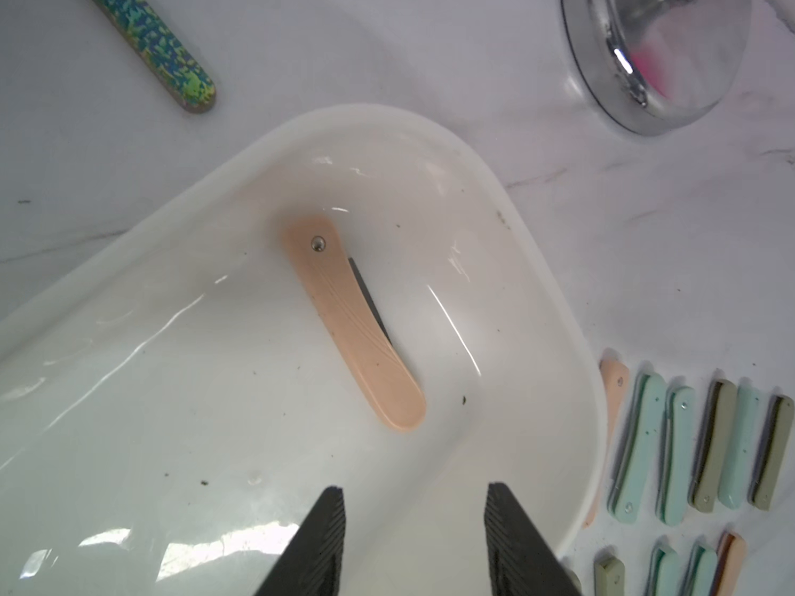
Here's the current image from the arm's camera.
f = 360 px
The TCP must translate sideways to align with the peach-handled fruit knife, by 2.0 centimeters to the left.
The side offset from the fingertips to the white storage box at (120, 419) works out to 9.7 centimeters to the left.
